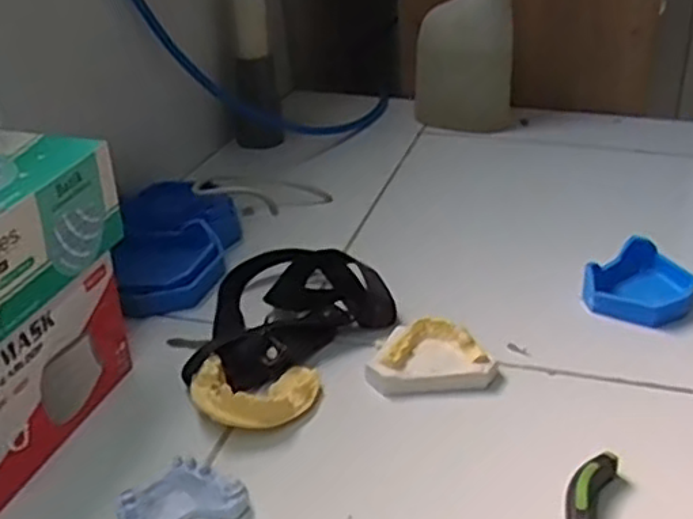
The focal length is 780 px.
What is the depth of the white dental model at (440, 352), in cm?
48.6
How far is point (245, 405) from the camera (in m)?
0.44
